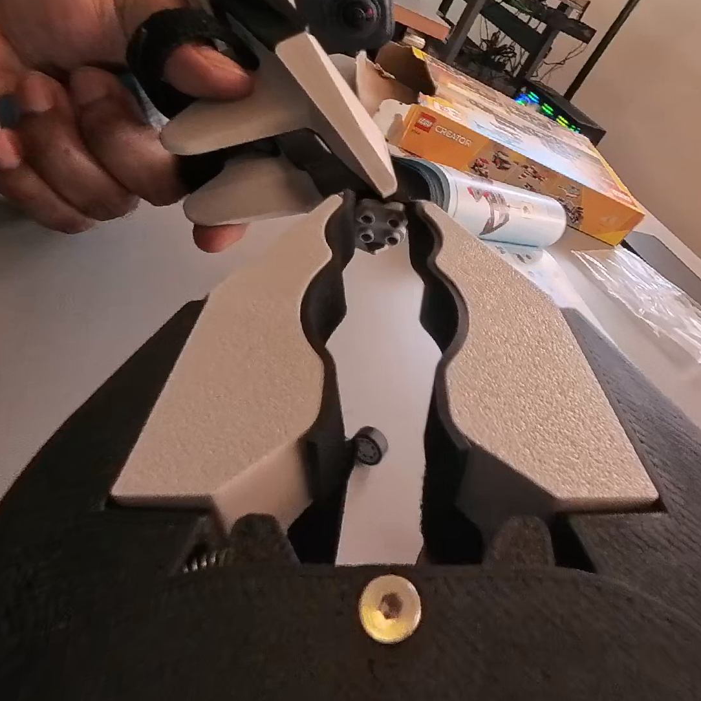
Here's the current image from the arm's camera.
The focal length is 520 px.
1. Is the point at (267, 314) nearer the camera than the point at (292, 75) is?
yes
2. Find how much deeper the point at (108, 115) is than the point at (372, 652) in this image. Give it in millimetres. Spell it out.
one hundred twenty-two millimetres
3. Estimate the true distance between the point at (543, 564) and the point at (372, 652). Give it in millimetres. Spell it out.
twenty-one millimetres
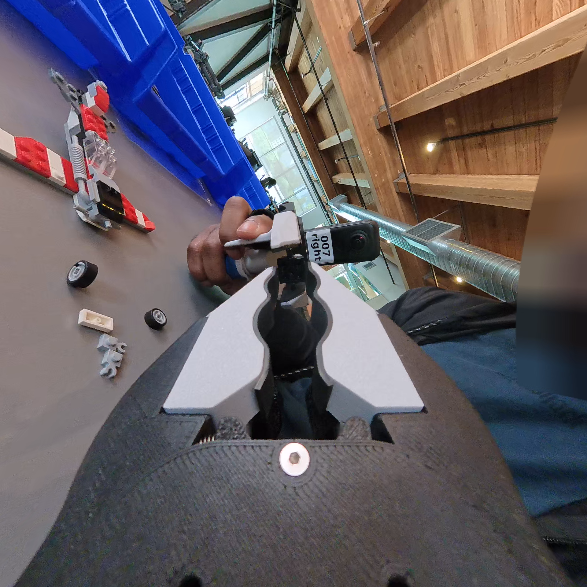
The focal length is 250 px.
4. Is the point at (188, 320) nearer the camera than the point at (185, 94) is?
yes
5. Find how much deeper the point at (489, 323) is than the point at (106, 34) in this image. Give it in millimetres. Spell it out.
seventy-seven millimetres
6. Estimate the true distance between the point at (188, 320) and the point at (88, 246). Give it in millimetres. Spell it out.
ninety-three millimetres
